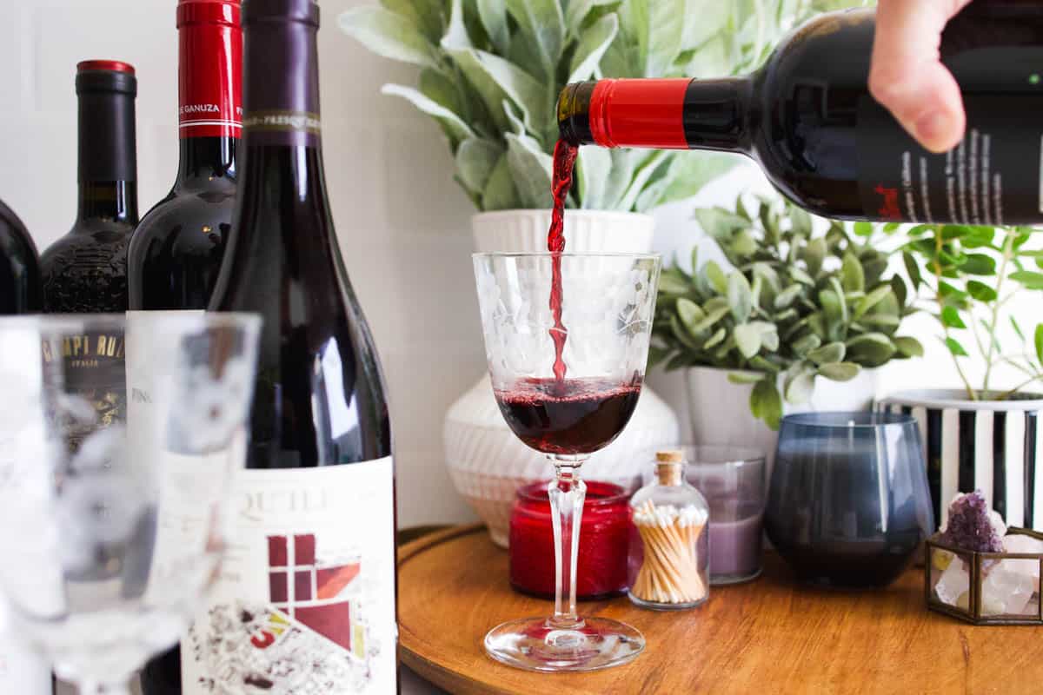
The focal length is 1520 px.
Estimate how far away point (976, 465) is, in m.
0.816
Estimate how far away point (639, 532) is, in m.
0.774
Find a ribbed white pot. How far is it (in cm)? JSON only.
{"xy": [481, 416], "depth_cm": 85.3}
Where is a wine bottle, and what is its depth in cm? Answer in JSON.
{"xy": [99, 235], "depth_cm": 73.2}
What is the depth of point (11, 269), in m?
0.652
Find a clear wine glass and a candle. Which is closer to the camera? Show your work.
Clear wine glass: at (568, 416), depth ≈ 68.8 cm
Candle: at (848, 496), depth ≈ 78.3 cm
Depths: 68.8 < 78.3
Closer to the camera: clear wine glass
